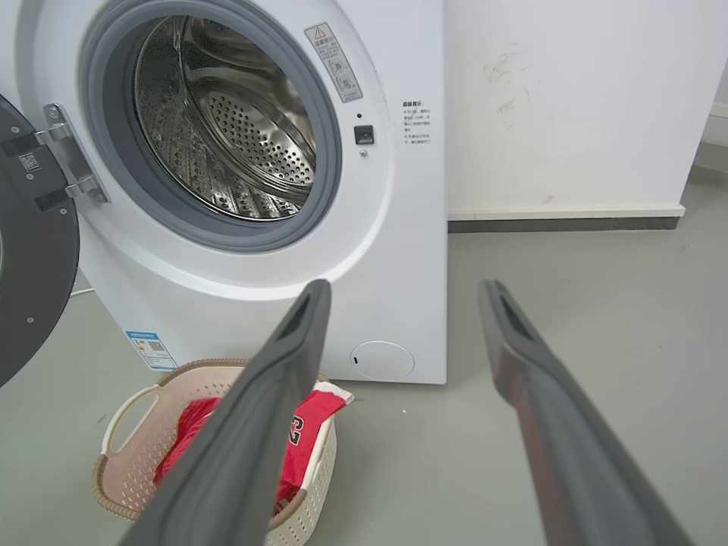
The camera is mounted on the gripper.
> what depth is the point at (x=588, y=98) at
Report lengths in inches.
33.7 inches
> Which is farther out, the point at (x=283, y=39) or the point at (x=90, y=334)?
The point at (x=90, y=334)
> the point at (x=699, y=430) further from lens than the point at (x=576, y=438)
Return a boolean.
True
